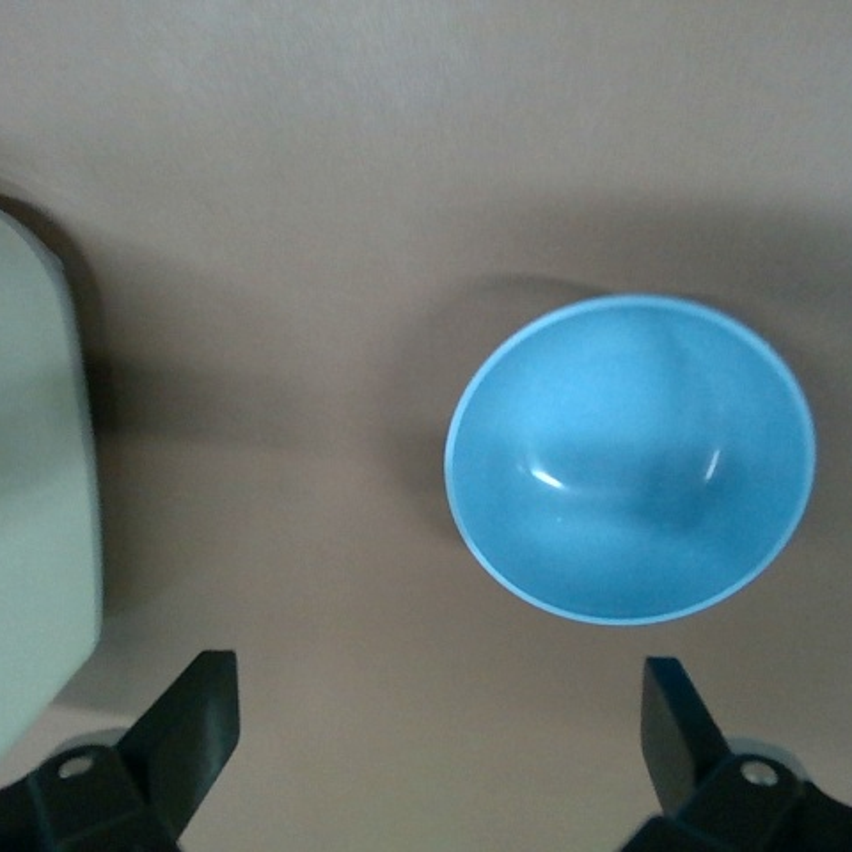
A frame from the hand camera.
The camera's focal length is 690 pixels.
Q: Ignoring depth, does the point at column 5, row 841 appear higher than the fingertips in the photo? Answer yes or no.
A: No.
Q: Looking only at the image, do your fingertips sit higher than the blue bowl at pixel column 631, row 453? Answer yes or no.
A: No.
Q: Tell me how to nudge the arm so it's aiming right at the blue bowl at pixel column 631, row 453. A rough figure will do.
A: Correction is 75 mm to the right and 41 mm up.
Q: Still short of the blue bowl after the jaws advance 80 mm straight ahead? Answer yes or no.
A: yes
